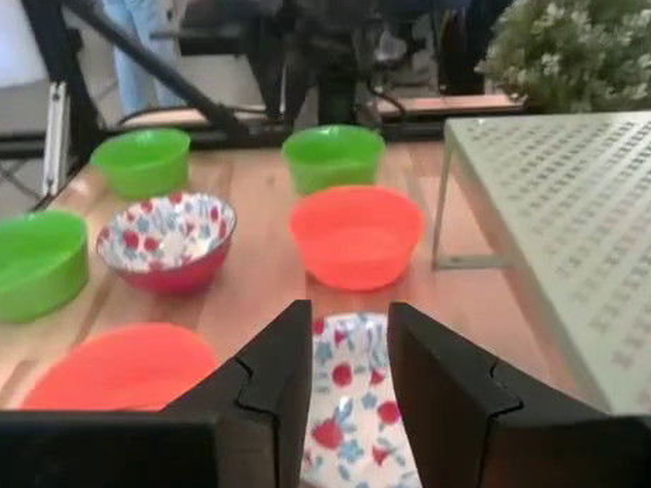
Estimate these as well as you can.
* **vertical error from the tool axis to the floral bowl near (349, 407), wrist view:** Down 14.7 cm.
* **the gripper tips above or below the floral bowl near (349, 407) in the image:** Above.
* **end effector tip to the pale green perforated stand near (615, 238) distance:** 17.2 cm.
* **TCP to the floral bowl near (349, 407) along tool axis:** 14.0 cm.
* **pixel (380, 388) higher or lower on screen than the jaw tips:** Lower.
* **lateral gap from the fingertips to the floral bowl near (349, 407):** Right 1.7 cm.
